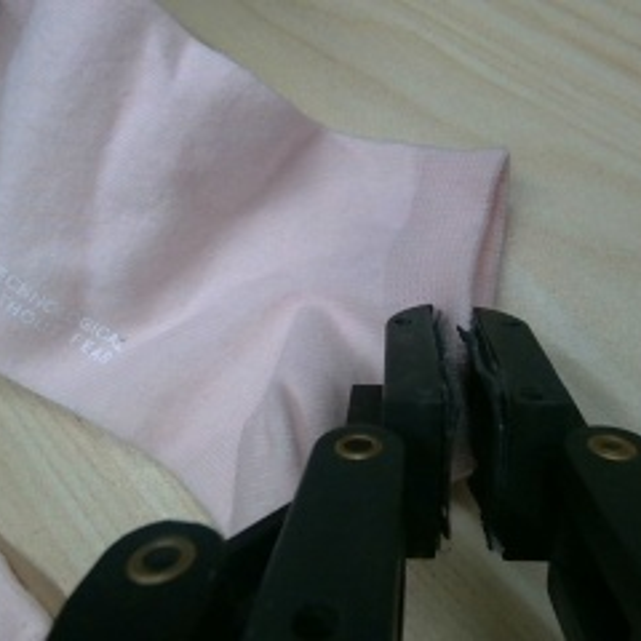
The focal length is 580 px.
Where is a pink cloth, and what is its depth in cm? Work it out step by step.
Position in the image: (188, 244)
Endpoints: (100, 424), (249, 75)
Size in the image = √((249 - 100)² + (424 - 75)²) = 379 px
True size ≈ 6.5 cm
Distance = focal length × true size / size in the image = 580 × 6.5 / 379 = 9.9 cm
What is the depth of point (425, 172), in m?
0.114
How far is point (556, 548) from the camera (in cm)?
7.2
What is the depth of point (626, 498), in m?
0.060
